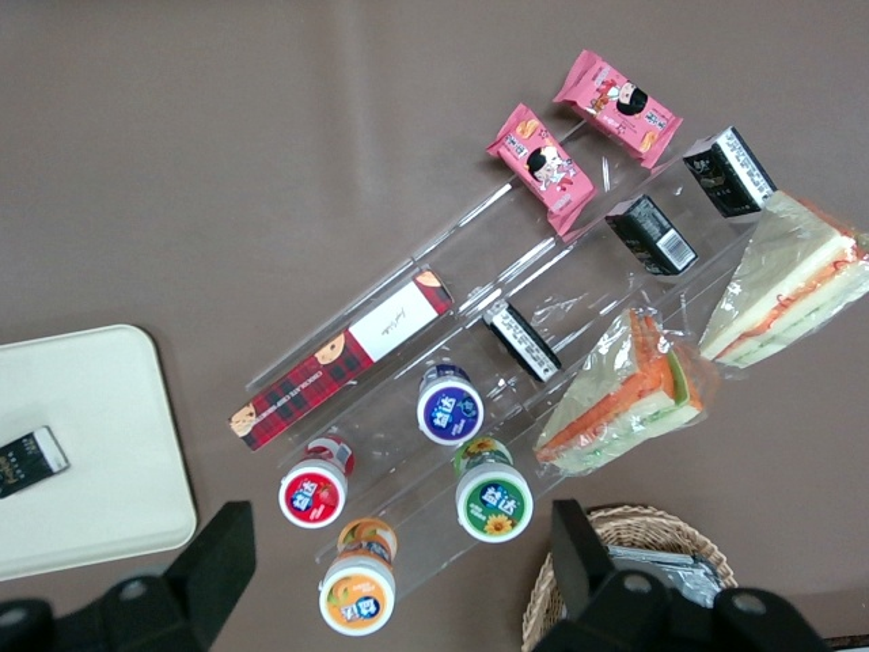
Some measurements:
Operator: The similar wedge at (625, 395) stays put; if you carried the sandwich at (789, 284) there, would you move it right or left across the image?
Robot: Left.
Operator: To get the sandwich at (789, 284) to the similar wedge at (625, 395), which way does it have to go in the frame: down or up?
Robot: Down.
